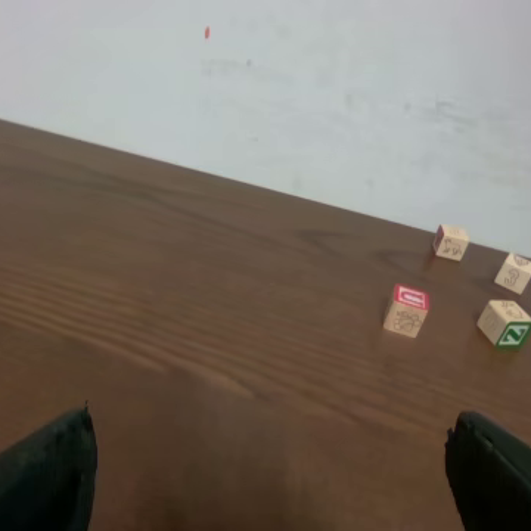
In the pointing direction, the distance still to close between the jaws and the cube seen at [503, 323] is 283 millimeters.
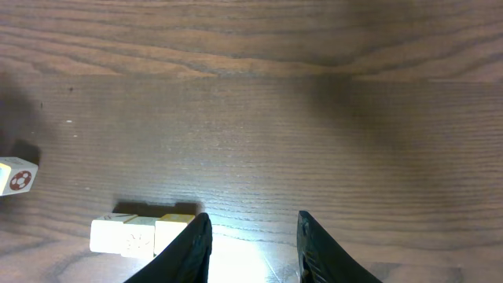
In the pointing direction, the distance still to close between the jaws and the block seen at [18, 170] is 143 millimeters.
